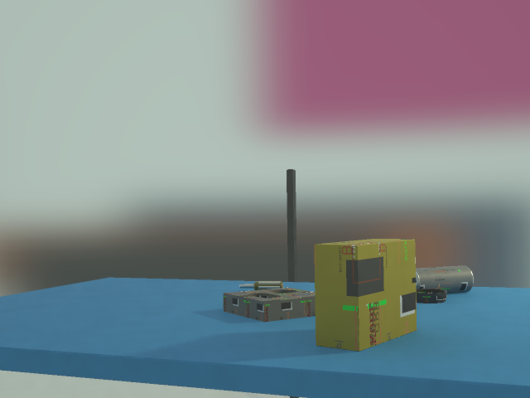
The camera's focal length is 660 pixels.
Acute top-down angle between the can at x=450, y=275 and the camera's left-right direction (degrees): 22
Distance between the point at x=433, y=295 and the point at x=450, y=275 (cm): 12.7
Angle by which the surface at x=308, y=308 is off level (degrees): 90
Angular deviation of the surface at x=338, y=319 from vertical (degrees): 0
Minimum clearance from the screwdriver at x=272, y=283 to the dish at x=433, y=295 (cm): 27.8
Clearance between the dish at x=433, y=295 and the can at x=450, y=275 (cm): 1.1
